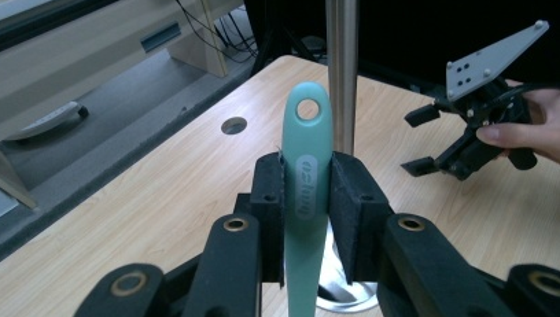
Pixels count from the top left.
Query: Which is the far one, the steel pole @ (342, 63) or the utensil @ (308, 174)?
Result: The steel pole.
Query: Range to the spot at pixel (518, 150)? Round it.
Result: 33 centimetres.
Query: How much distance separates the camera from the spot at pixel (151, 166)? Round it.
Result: 52 centimetres.
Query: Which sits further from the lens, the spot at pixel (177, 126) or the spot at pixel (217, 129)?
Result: The spot at pixel (177, 126).
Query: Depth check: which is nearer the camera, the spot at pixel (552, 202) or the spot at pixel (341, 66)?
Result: The spot at pixel (341, 66).
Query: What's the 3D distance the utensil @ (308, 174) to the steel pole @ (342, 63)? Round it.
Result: 13 centimetres.
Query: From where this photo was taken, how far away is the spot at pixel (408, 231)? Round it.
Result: 7 centimetres.
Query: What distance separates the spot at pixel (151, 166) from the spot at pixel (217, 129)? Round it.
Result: 13 centimetres.
